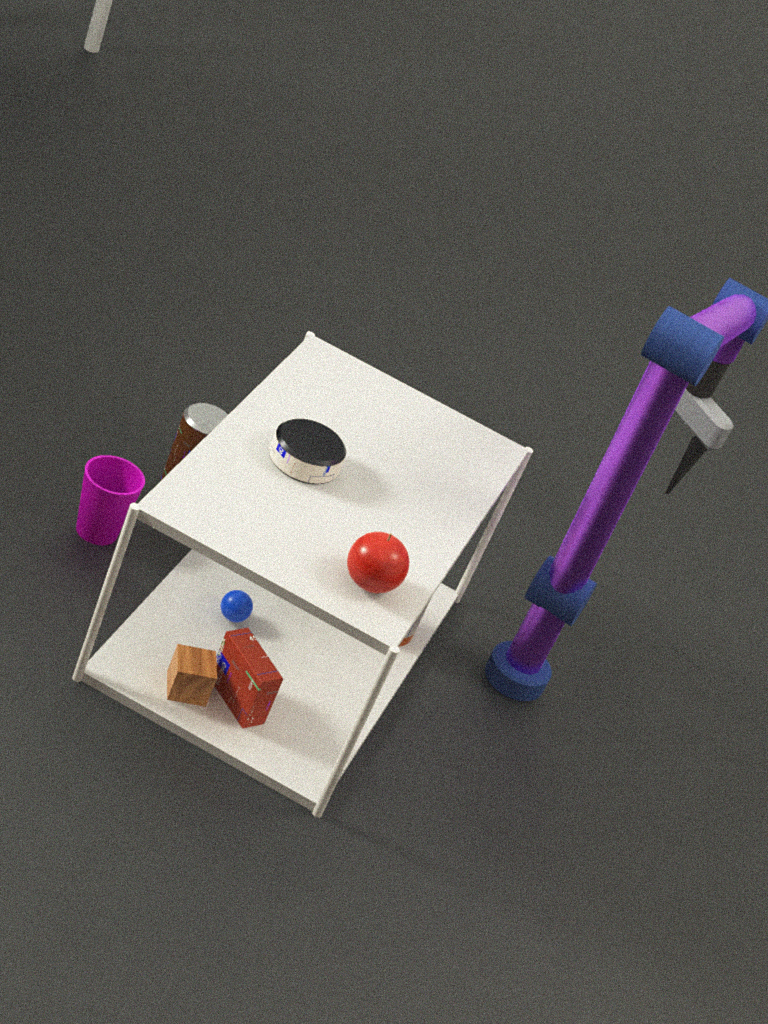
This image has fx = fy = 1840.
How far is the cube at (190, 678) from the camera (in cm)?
210.3
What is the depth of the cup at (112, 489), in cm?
230.0
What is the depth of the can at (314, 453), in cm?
209.2
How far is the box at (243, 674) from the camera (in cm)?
212.1
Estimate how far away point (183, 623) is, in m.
2.225
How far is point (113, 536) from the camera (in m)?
2.305
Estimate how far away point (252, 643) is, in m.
2.121
